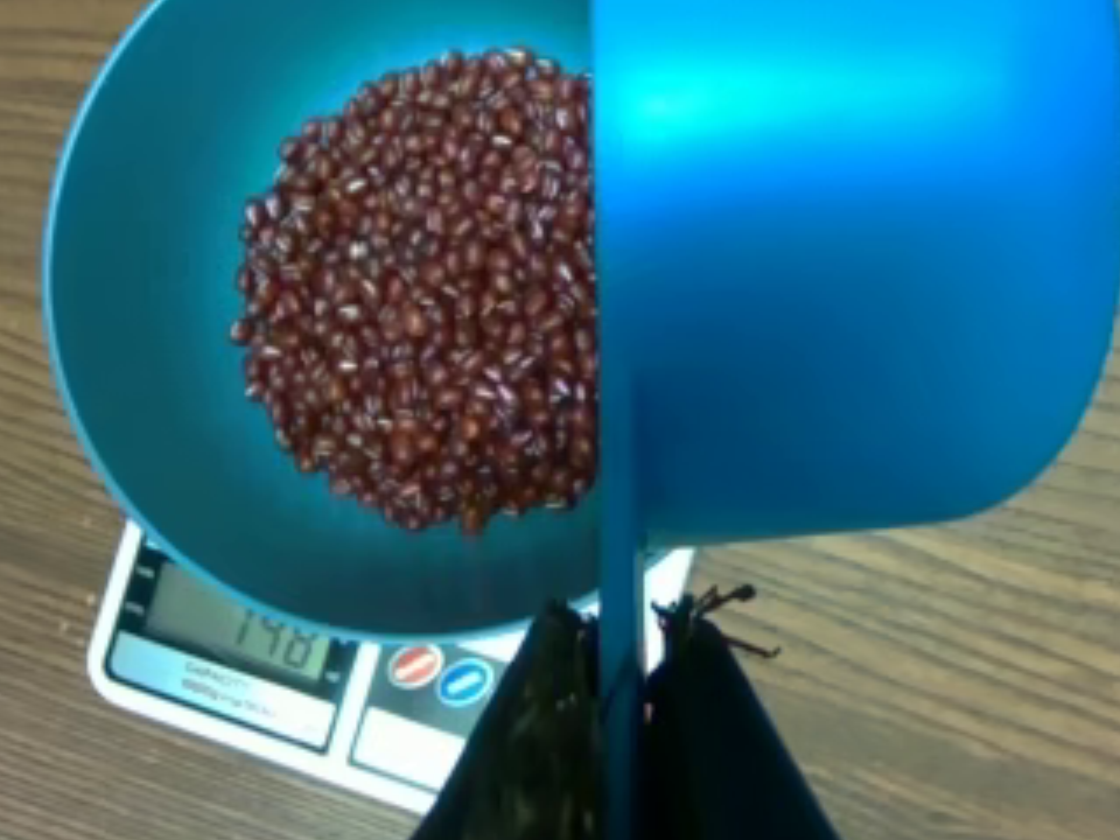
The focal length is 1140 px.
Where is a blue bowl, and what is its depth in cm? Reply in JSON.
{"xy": [120, 232], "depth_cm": 26.0}
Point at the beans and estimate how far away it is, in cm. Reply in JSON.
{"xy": [421, 281], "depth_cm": 28.1}
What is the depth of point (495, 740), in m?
0.069
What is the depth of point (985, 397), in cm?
9.2
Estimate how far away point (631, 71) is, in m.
0.083
